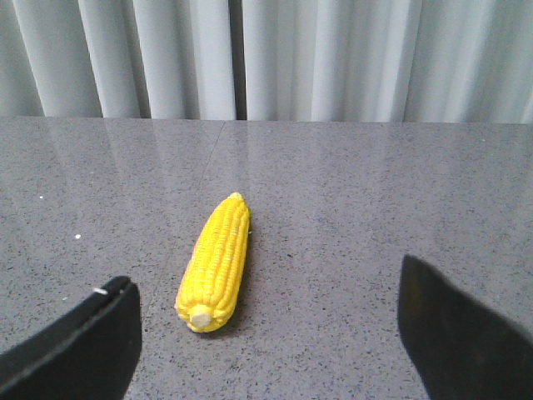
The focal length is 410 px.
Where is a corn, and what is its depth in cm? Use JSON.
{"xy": [206, 299], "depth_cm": 31.3}
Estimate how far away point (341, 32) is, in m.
0.658
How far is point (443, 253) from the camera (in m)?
0.418
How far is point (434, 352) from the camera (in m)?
0.097
